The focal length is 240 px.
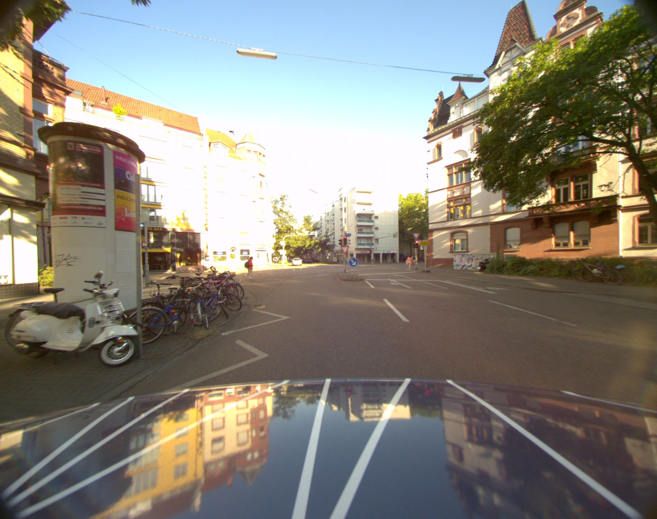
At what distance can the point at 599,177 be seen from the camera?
18.6 meters

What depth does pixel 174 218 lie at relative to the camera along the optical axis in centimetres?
2891

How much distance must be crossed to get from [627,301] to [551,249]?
16.1m

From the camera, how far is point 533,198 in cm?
1848

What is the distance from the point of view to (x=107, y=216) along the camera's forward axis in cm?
487

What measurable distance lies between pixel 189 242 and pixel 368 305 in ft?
97.2

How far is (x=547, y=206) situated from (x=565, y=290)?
1065 centimetres

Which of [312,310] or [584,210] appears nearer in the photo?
[312,310]

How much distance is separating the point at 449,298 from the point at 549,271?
997 cm

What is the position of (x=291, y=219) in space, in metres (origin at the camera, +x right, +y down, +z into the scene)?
(-10.89, -11.66, 69.70)

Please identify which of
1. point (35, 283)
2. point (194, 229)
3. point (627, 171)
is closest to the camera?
point (35, 283)

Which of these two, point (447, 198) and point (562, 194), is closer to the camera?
point (562, 194)

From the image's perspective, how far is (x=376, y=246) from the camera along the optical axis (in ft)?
192

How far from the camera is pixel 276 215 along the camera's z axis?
72.0m

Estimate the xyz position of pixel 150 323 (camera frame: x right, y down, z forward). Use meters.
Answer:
(-3.27, 1.17, 4.31)

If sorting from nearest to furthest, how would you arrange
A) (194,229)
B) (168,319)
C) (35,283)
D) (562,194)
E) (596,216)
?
(168,319) < (35,283) < (596,216) < (562,194) < (194,229)

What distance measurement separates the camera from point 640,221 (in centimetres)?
1760

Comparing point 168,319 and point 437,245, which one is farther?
point 437,245

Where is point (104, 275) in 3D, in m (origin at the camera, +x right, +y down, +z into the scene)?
(-4.61, 0.33, 4.84)

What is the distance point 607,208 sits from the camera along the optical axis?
17.6 m

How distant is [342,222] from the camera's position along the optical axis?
2549 inches

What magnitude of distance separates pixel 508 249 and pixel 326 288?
2182 cm

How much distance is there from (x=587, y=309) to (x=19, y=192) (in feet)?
63.4
